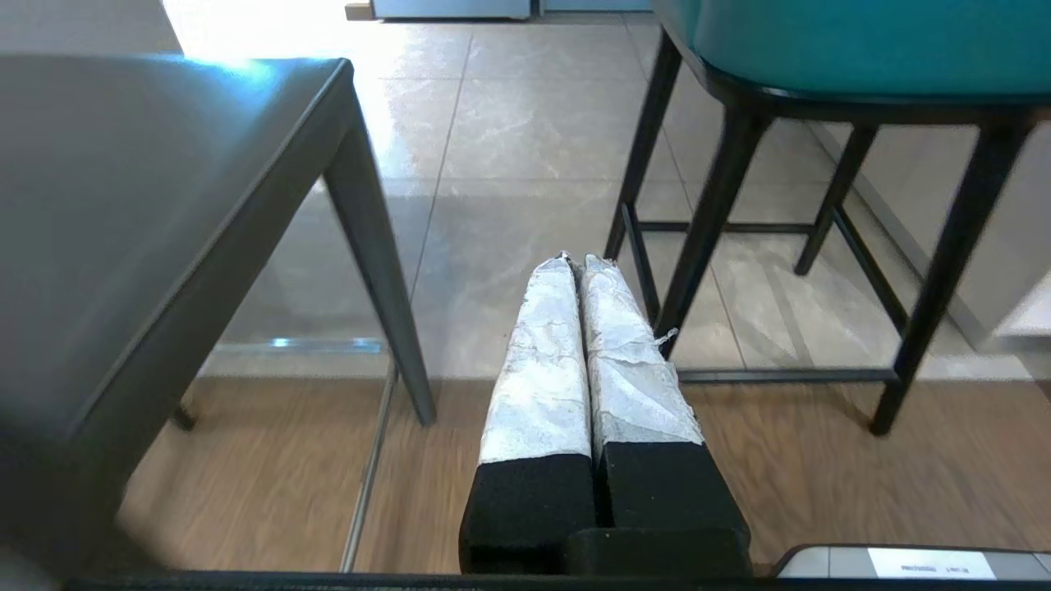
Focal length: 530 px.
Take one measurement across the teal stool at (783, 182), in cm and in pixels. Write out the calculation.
Actual size ≈ 45.3 cm
Opposite edges: (630, 153), (986, 222)
Size in the image = sqrt((986 - 630)^2 + (222 - 153)^2) = 363 px
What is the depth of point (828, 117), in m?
0.452
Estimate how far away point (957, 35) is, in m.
0.380
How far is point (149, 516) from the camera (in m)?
0.735
